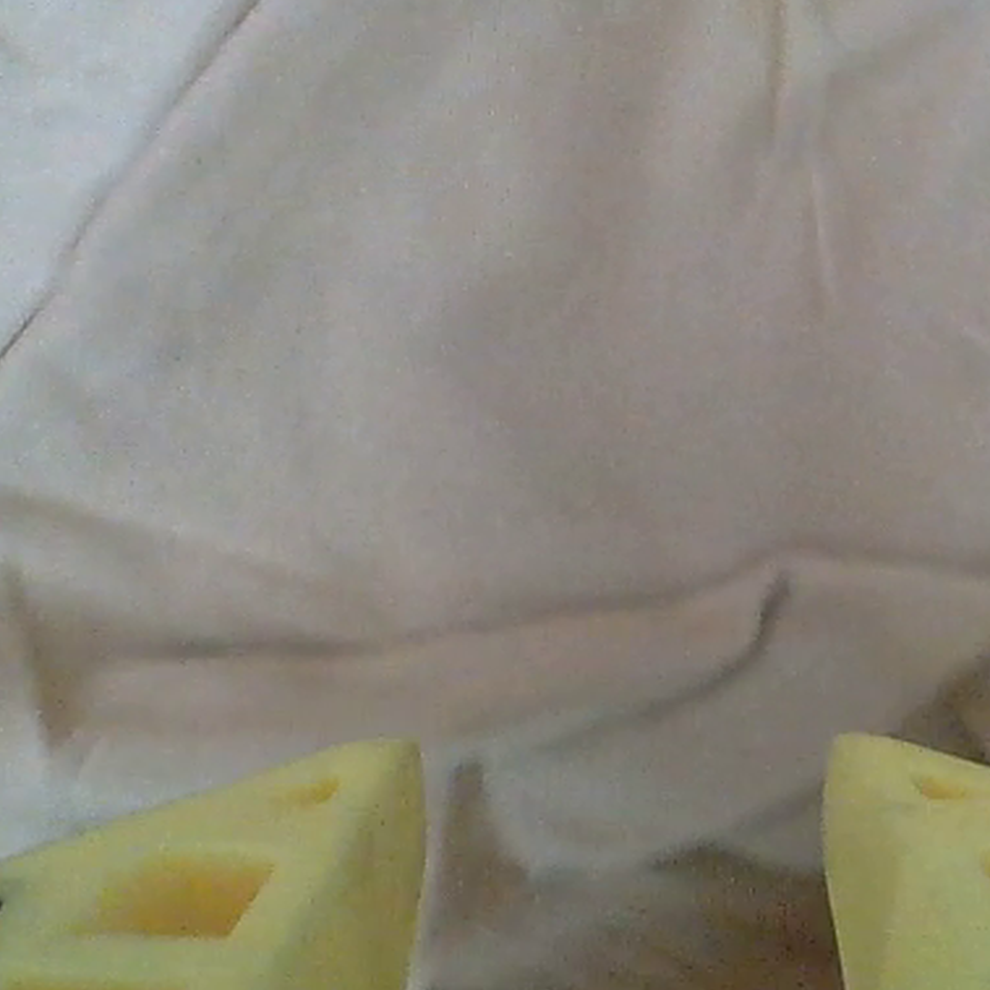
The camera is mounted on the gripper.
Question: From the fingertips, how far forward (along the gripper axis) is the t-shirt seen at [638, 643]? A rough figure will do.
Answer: That'd be 4 centimeters.

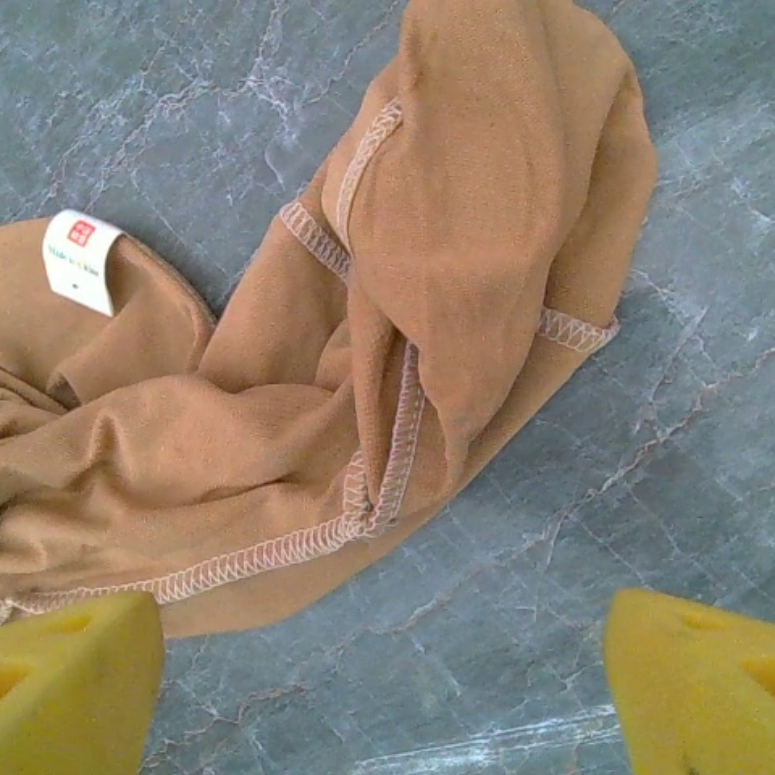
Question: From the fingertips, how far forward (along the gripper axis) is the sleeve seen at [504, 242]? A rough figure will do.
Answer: That'd be 7 centimeters.

